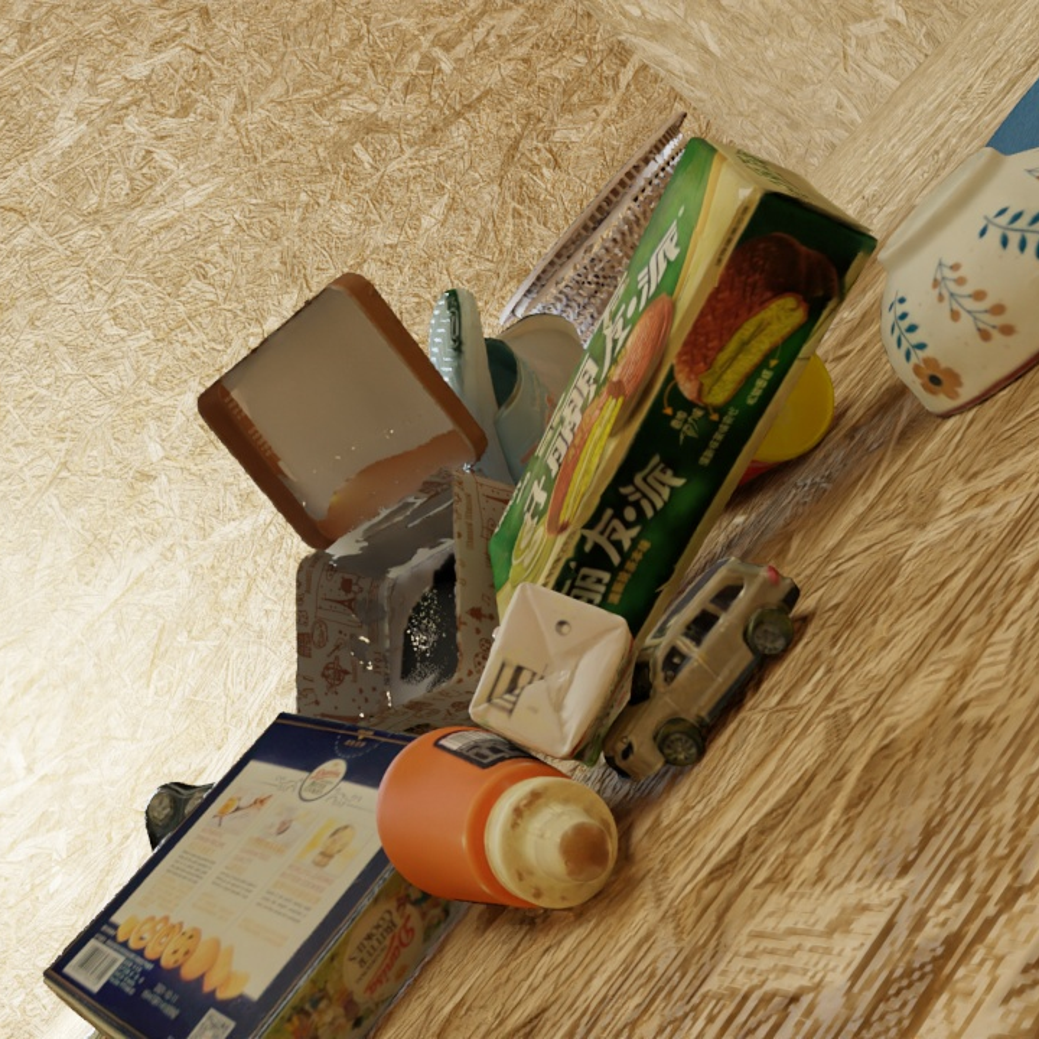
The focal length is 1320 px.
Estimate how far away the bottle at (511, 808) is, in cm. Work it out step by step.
Opposite edges: (376, 826), (617, 826)
Real span ≈ 8.5 cm
Apparent span = 617 - 376 = 241 px
Depth = focal length · real span / apparent span = 1320 · 8.5 / 241 = 46.6 cm
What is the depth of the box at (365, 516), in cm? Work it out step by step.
Opposite edges: (321, 291), (461, 723)
Real span ≈ 27.1 cm
Apparent span = √((461 - 321)² + (723 - 291)²) = 454 px
Depth = focal length · real span / apparent span = 1320 · 27.1 / 454 = 78.8 cm
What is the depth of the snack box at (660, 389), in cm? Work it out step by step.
Opposite edges: (790, 170), (575, 601)
Real span ≈ 22.5 cm
Apparent span = √((790 - 575)² + (601 - 170)²) = 482 px
Depth = focal length · real span / apparent span = 1320 · 22.5 / 482 = 61.6 cm
